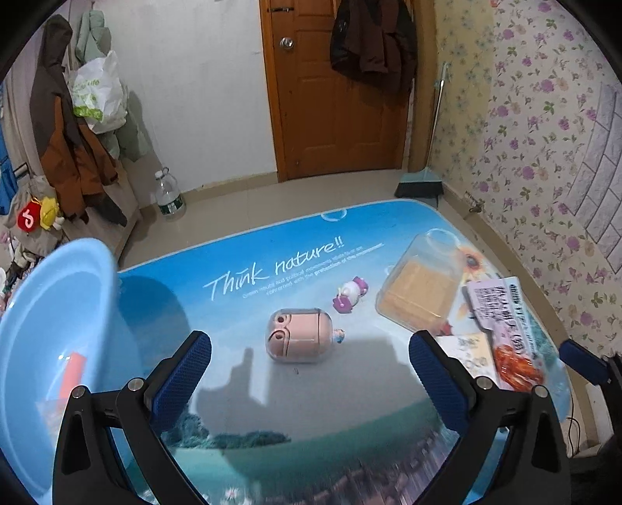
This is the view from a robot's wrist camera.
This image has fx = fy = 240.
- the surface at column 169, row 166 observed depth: 122.2 centimetres.
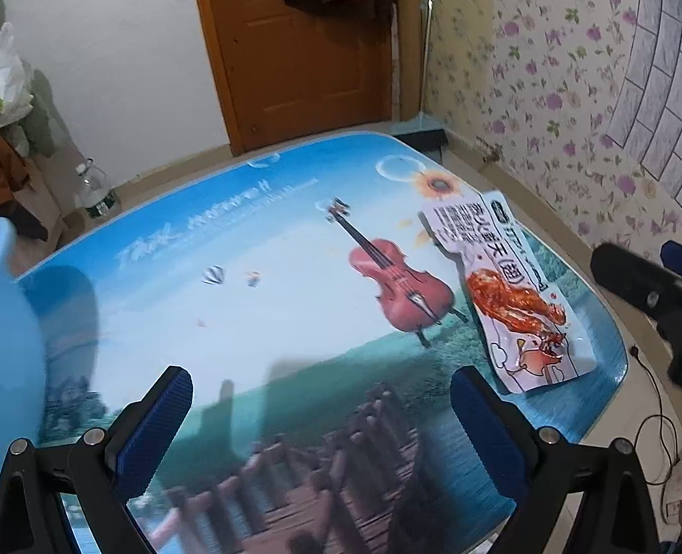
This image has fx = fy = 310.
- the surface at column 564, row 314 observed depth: 15.9 centimetres.
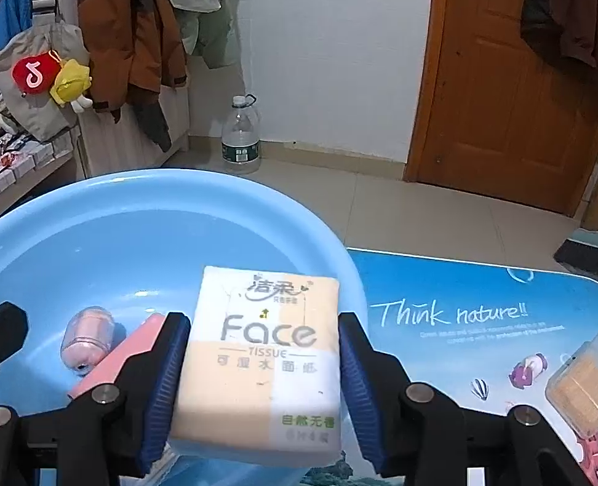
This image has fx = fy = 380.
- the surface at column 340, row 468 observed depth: 19.7 centimetres.
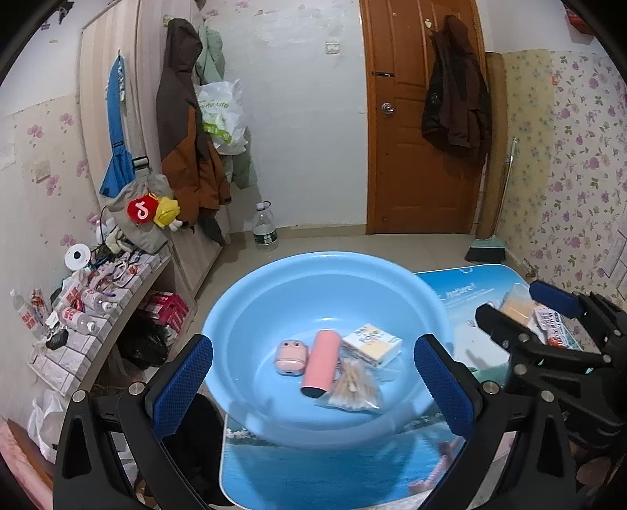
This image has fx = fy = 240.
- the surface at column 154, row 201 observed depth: 74.0 centimetres.
